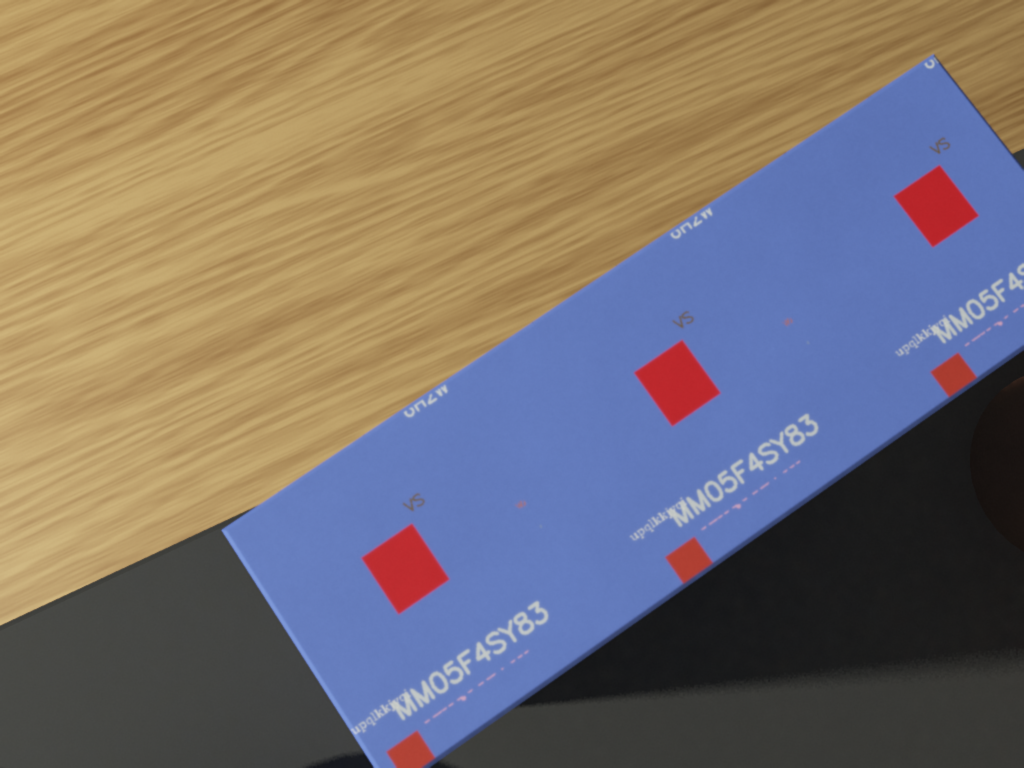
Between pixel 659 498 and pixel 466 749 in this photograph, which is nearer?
pixel 659 498

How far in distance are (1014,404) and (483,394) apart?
23.6 cm

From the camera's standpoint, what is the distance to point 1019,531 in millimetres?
420

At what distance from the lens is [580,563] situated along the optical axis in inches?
9.11

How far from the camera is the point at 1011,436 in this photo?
404 mm

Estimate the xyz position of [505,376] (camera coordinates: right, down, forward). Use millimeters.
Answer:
(-1, -1, 237)

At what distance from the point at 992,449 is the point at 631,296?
0.224 meters

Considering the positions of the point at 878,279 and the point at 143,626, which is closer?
the point at 878,279

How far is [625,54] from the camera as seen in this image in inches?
53.68

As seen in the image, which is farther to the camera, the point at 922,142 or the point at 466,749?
the point at 466,749

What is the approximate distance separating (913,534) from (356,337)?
36.45 inches

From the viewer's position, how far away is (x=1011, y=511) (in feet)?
1.361

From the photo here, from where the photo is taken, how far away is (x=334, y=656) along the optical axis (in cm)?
22.9

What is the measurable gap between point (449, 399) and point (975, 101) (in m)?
1.252

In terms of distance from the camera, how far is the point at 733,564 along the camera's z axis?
1.422 ft

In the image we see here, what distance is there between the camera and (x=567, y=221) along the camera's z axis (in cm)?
133.2

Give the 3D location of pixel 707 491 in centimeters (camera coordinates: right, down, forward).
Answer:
(3.4, 1.9, 23.4)

